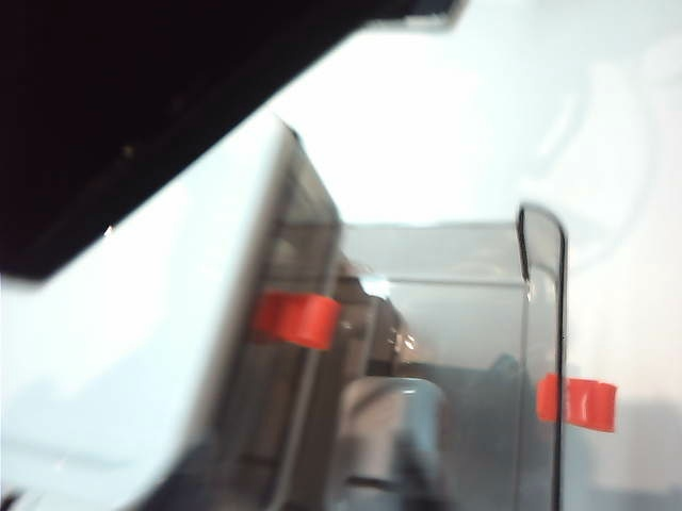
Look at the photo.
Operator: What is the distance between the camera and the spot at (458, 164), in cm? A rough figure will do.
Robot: 33 cm
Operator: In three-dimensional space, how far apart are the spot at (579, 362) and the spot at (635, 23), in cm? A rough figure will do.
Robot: 26 cm
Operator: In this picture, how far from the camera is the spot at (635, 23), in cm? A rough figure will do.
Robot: 34 cm
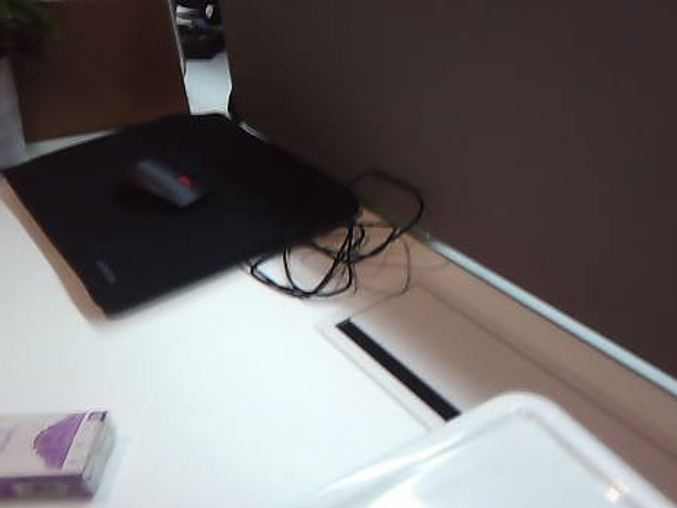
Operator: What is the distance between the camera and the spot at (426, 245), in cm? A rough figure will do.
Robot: 66 cm
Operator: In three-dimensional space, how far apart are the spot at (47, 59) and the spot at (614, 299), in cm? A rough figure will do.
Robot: 76 cm
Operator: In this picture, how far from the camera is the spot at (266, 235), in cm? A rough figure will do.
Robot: 65 cm
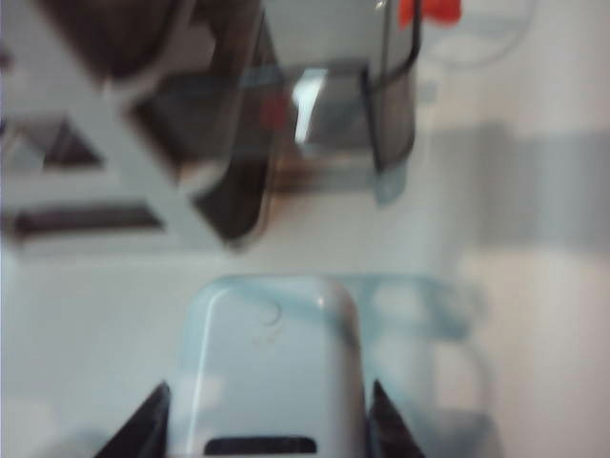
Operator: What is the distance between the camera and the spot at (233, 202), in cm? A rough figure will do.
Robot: 22 cm
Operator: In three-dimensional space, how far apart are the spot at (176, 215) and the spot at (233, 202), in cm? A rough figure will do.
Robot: 3 cm
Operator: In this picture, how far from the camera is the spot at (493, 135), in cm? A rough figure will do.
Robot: 23 cm
